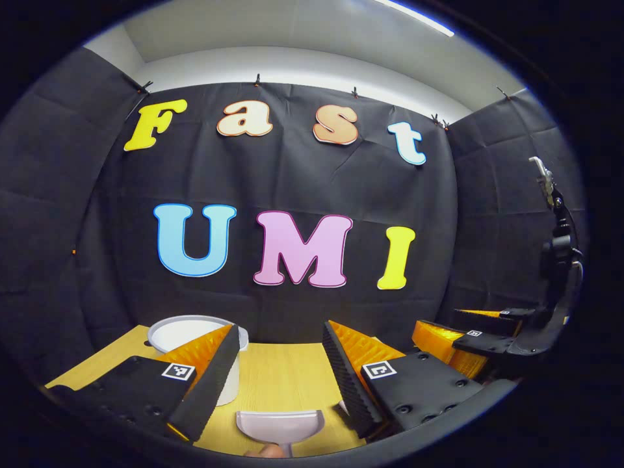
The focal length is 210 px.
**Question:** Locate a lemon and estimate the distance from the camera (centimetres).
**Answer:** I can't tell, because I don't see any lemon.

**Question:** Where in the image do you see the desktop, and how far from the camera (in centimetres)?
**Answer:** 278,380, 36.9 centimeters

